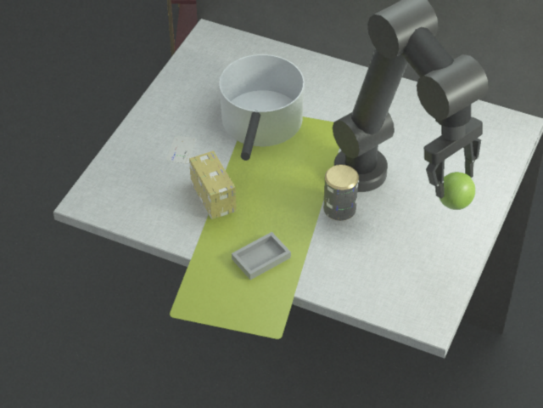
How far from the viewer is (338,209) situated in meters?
2.740

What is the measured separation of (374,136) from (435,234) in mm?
255

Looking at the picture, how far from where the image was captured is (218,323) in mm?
2581

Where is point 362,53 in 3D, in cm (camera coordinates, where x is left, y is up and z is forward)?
(-22.7, 37.3, 309.4)

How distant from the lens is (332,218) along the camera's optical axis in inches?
108.94

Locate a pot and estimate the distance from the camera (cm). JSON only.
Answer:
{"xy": [261, 93], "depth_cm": 304.9}

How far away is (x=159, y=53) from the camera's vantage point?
446.8cm

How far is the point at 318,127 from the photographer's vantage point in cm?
297.2

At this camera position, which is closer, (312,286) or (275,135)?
(312,286)

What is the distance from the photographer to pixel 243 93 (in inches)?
119.97

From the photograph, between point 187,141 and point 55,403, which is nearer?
point 187,141

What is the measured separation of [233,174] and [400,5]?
643 mm

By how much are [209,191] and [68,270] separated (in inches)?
47.07

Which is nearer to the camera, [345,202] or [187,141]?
[345,202]

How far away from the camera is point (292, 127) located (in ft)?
9.597

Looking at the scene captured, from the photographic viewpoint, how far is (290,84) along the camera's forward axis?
300.4 cm

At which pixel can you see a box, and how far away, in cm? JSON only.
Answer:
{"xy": [212, 184], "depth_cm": 273.7}

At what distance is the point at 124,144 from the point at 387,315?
0.779m

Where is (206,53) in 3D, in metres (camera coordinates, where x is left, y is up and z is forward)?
(0.165, 0.380, 3.154)
